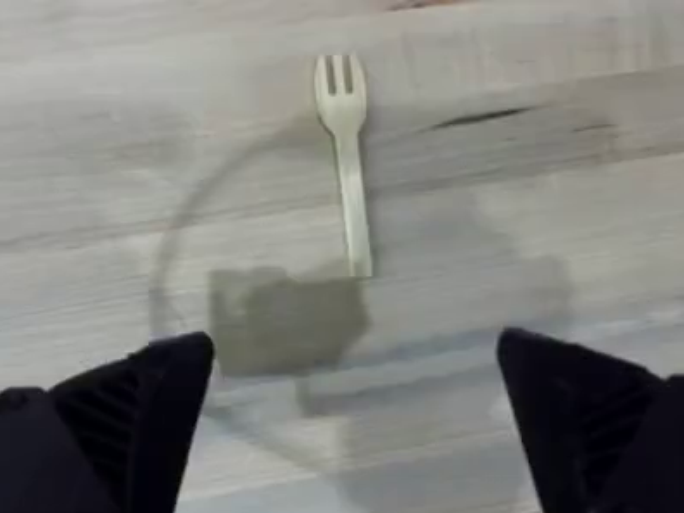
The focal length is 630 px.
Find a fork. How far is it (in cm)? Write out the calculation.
Location: (346, 159)
Edges: (339, 54), (344, 237)
Size in pixels = √((344 − 339)² + (237 − 54)²) = 183 px
Real size ≈ 9.1 cm
Distance from the camera = focal length × real size ÷ size in pixels = 630 × 9.1 ÷ 183 = 31.3 cm
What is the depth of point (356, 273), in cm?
33.0
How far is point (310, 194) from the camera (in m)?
0.325
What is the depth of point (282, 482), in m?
0.346
